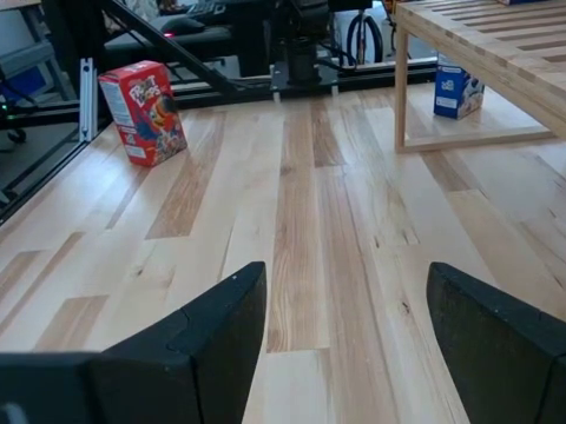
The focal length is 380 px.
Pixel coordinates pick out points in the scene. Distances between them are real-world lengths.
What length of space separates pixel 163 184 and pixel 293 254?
0.240 meters

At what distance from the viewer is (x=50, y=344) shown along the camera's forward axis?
308mm

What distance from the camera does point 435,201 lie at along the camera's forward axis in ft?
1.286

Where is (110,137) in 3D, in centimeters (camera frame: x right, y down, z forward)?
(-30.0, -13.1, 69.7)

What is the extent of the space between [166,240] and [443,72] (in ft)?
1.458

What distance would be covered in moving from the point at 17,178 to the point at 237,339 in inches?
24.71

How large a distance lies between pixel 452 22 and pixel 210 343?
0.311 meters

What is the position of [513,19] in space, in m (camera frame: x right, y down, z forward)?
(0.171, -0.143, 0.272)

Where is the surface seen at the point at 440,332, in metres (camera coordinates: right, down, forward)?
(0.040, 0.030, 0.093)

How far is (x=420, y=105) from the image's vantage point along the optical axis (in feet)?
2.048

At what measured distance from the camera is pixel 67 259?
0.402 m

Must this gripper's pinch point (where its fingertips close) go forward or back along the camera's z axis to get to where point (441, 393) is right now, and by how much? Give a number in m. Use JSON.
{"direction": "forward", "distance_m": 0.115}

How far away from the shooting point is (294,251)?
0.360m

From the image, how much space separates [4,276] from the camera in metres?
0.392

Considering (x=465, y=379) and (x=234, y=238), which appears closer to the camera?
(x=465, y=379)

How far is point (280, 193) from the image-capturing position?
0.452 meters

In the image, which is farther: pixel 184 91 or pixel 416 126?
pixel 184 91

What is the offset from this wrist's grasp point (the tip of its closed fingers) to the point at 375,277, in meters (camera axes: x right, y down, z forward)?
(0.059, 0.035, 0.207)

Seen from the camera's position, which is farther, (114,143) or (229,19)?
(229,19)

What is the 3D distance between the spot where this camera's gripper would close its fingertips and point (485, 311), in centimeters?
4.1

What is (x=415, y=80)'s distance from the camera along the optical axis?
71.8 centimetres

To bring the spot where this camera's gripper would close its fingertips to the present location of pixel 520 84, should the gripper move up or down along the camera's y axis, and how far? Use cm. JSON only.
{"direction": "up", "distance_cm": 8.1}

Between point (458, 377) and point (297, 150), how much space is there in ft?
1.568

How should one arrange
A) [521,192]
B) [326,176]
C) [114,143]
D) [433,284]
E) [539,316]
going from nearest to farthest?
[539,316]
[433,284]
[521,192]
[326,176]
[114,143]

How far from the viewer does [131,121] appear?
1.699ft

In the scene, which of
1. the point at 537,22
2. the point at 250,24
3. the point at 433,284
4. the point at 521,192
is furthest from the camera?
the point at 250,24

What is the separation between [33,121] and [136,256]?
1.867 ft
